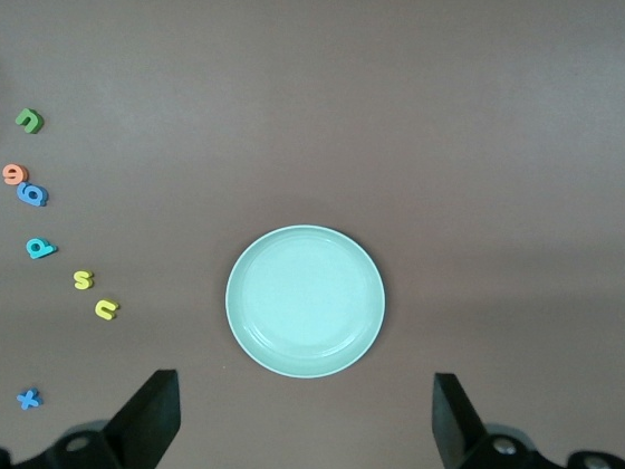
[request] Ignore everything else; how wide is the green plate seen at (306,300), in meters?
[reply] Roughly 0.200 meters.
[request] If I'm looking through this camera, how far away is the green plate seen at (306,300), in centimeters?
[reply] Roughly 55.9 centimeters.
